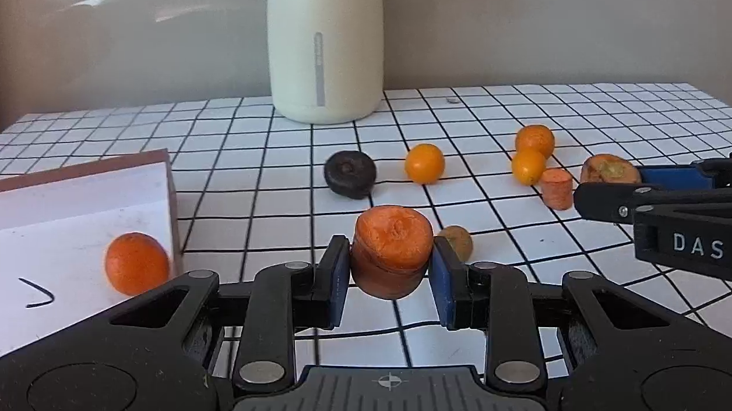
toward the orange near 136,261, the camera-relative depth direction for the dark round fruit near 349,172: closer
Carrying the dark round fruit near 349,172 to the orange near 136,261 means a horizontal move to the left in the frame.
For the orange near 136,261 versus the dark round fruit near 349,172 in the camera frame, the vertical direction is down.
